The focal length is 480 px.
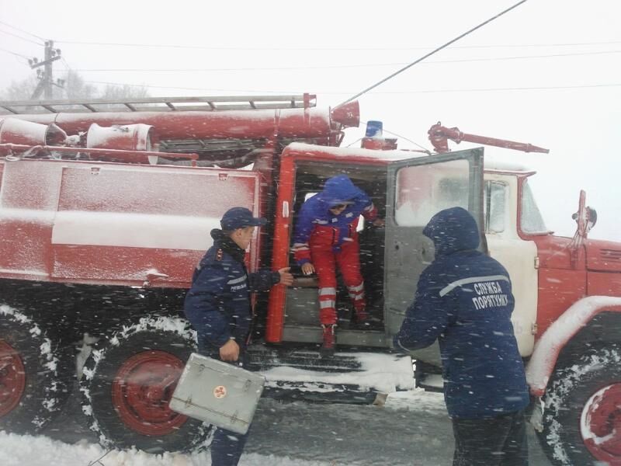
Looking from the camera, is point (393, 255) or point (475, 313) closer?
point (475, 313)

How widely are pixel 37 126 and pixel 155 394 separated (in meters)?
2.46

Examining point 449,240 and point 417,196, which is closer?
point 449,240

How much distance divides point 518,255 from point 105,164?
336cm

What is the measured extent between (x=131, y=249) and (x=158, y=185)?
543 mm

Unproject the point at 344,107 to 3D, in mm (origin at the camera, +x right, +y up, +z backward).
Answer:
(317, 1176, -4535)

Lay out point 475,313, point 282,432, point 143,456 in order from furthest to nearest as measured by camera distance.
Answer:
point 282,432 → point 143,456 → point 475,313

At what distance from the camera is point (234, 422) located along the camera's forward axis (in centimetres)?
308

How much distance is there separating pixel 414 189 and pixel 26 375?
3390mm

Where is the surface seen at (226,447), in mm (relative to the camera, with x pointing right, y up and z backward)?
(-536, -1365, -3076)

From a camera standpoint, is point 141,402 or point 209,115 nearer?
point 141,402

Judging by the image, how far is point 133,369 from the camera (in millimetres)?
3734

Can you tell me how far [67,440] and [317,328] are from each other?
219 cm

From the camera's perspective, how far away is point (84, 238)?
11.9 ft

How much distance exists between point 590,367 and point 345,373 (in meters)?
1.85

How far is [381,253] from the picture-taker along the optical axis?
516 centimetres

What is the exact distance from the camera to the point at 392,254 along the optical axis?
4.02 m

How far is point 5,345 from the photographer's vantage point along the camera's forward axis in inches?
148

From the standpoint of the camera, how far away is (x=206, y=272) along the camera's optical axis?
10.1ft

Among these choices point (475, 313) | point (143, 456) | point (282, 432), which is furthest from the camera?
point (282, 432)

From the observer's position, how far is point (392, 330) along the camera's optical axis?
12.9 feet

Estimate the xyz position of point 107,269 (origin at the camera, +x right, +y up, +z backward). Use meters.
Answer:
(-1.52, -0.27, -3.62)

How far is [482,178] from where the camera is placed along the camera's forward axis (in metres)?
3.29
